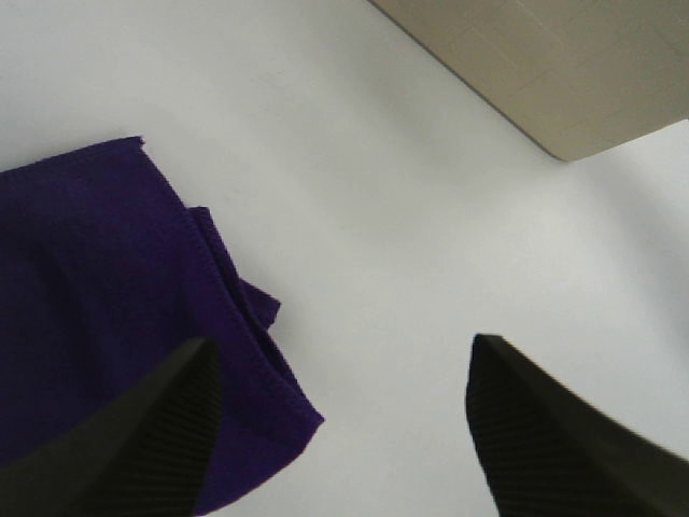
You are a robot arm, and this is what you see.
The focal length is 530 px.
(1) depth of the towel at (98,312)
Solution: 8 inches
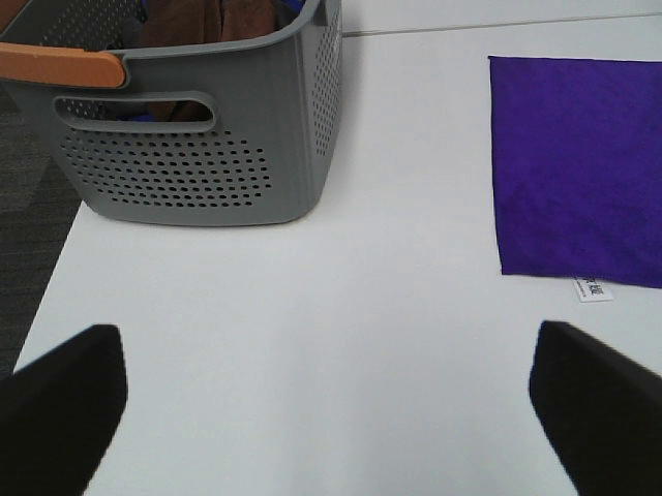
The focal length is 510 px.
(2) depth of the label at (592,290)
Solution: 16 inches
